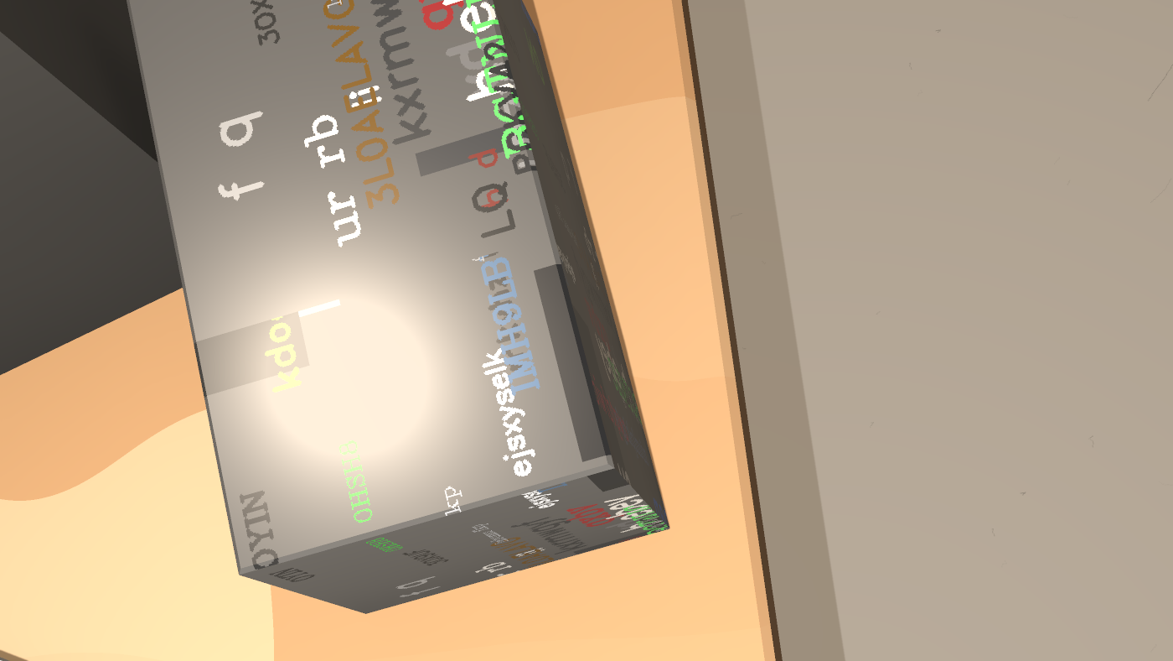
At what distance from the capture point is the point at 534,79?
1.140ft

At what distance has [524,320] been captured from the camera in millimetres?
294

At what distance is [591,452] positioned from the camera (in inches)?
11.28

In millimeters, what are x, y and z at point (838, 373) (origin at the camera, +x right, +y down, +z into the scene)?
(185, 32, 1302)

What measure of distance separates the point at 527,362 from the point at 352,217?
0.04 m

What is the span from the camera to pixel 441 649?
0.36 meters

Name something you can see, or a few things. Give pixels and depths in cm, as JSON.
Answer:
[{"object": "box", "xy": [390, 294], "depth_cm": 29.9}]

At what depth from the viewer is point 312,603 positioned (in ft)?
1.20

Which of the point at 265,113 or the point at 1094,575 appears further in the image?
the point at 1094,575

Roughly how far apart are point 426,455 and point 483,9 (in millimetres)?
79

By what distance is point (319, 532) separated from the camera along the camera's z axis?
0.29 metres

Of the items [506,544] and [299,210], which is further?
[506,544]

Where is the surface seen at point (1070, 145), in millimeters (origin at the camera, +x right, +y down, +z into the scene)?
(358, -137, 1314)

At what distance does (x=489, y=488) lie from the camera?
0.29 m

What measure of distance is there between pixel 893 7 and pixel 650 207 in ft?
3.40

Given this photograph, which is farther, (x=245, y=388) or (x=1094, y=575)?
(x=1094, y=575)

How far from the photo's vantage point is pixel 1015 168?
1316mm

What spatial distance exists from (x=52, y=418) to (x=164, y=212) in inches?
2.48
